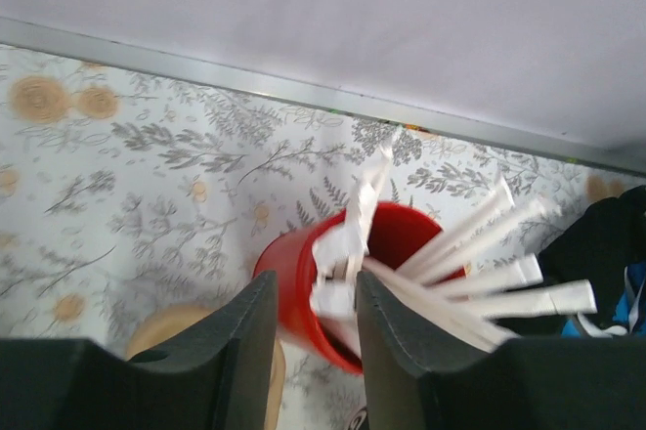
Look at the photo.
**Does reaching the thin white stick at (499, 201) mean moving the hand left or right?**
right

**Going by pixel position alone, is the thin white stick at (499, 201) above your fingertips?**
yes

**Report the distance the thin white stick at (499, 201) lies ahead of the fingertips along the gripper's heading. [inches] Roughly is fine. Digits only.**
3

